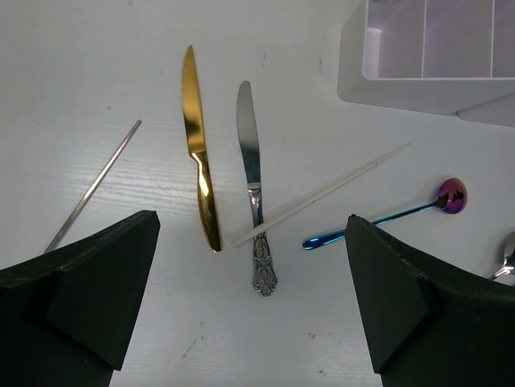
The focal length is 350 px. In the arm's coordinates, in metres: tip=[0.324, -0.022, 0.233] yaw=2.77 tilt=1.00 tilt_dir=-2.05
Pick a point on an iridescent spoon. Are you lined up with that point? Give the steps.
Iridescent spoon: pixel (451, 196)
Spot straight below the gripper: (224, 220)
Offset right in the image ~ 0.255 m
Offset up in the image ~ 0.028 m
Image right, in the arm's axes = (cos(yaw), sin(yaw)) = (cos(2.77), sin(2.77)) = (-0.932, 0.363)
Image up, in the arm's axes = (-sin(yaw), cos(yaw)) = (-0.363, -0.932)
Move = offset right * image right + offset up * image up = 0.255 * (-0.932, 0.363) + 0.028 * (-0.363, -0.932) = (-0.248, 0.066) m
New position = tip + move = (0.324, -0.022) + (-0.248, 0.066) = (0.076, 0.044) m
Length of the move = sqrt((-0.248)**2 + 0.066**2) = 0.257 m
Lined up (within 0.02 m)? 0.257 >= 0.02, so no
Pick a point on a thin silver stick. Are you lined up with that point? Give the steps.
Thin silver stick: pixel (101, 175)
Spot straight below the gripper: (224, 220)
Offset right in the image ~ -0.124 m
Offset up in the image ~ 0.044 m
Image right, in the arm's axes = (cos(yaw), sin(yaw)) = (cos(2.77), sin(2.77)) = (-0.932, 0.363)
Image up, in the arm's axes = (-sin(yaw), cos(yaw)) = (-0.363, -0.932)
Move = offset right * image right + offset up * image up = -0.124 * (-0.932, 0.363) + 0.044 * (-0.363, -0.932) = (0.100, -0.086) m
New position = tip + move = (0.324, -0.022) + (0.100, -0.086) = (0.424, -0.108) m
Length of the move = sqrt(0.100**2 + (-0.086)**2) = 0.132 m
Lined up (within 0.02 m)? 0.132 >= 0.02, so no
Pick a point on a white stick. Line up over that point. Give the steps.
White stick: pixel (244, 236)
Spot straight below the gripper: (224, 220)
Offset right in the image ~ 0.021 m
Offset up in the image ~ -0.018 m
Image right, in the arm's axes = (cos(yaw), sin(yaw)) = (cos(2.77), sin(2.77)) = (-0.932, 0.363)
Image up, in the arm's axes = (-sin(yaw), cos(yaw)) = (-0.363, -0.932)
Move = offset right * image right + offset up * image up = 0.021 * (-0.932, 0.363) + (-0.018) * (-0.363, -0.932) = (-0.013, 0.024) m
New position = tip + move = (0.324, -0.022) + (-0.013, 0.024) = (0.311, 0.002) m
Length of the move = sqrt((-0.013)**2 + 0.024**2) = 0.027 m
Lined up already (within 0.02 m)? 0.027 >= 0.02, so no
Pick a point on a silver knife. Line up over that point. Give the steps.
Silver knife: pixel (265, 281)
Spot straight below the gripper: (224, 220)
Offset right in the image ~ 0.043 m
Offset up in the image ~ -0.064 m
Image right, in the arm's axes = (cos(yaw), sin(yaw)) = (cos(2.77), sin(2.77)) = (-0.932, 0.363)
Image up, in the arm's axes = (-sin(yaw), cos(yaw)) = (-0.363, -0.932)
Move = offset right * image right + offset up * image up = 0.043 * (-0.932, 0.363) + (-0.064) * (-0.363, -0.932) = (-0.017, 0.075) m
New position = tip + move = (0.324, -0.022) + (-0.017, 0.075) = (0.307, 0.053) m
Length of the move = sqrt((-0.017)**2 + 0.075**2) = 0.077 m
Lined up already (within 0.02 m)? 0.077 >= 0.02, so no
